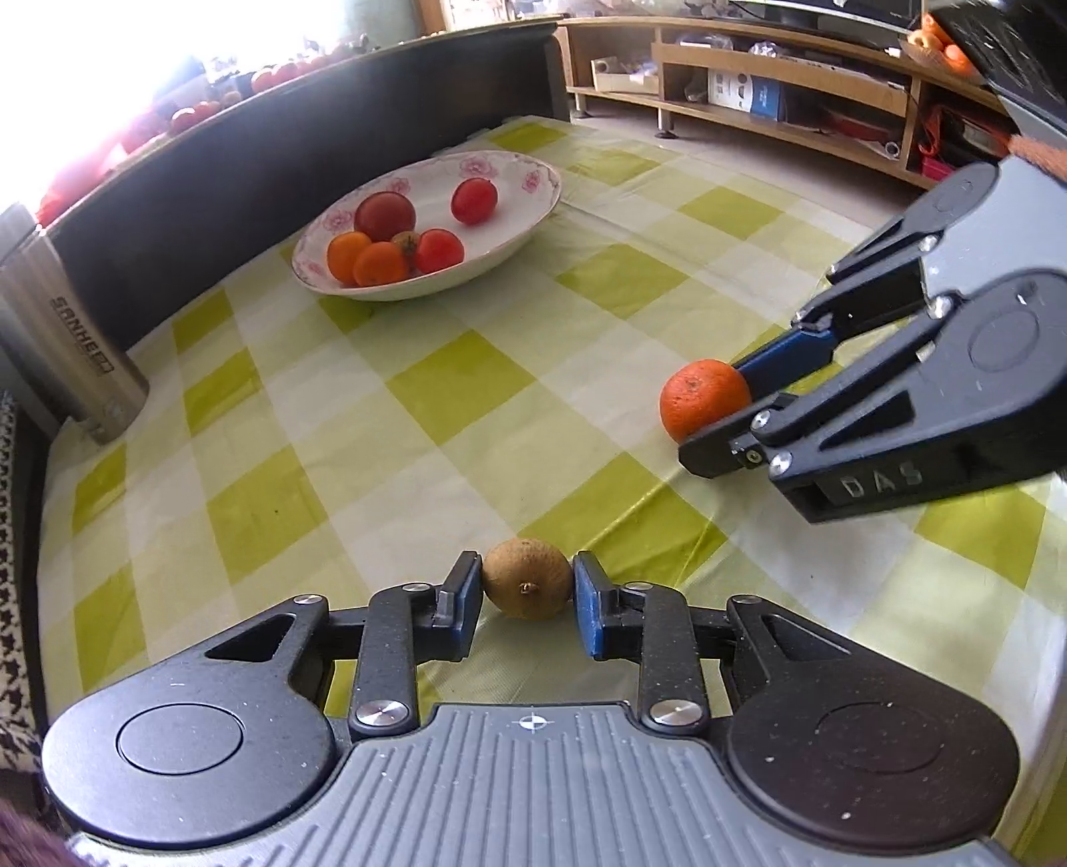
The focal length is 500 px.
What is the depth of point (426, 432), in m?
0.22
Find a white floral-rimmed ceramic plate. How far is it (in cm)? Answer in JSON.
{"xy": [527, 185], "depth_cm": 31.2}
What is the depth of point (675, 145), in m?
1.19
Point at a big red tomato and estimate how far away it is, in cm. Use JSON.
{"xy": [383, 215], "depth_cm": 28.7}
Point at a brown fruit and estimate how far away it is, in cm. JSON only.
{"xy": [527, 579], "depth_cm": 14.0}
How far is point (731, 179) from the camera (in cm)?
32.2
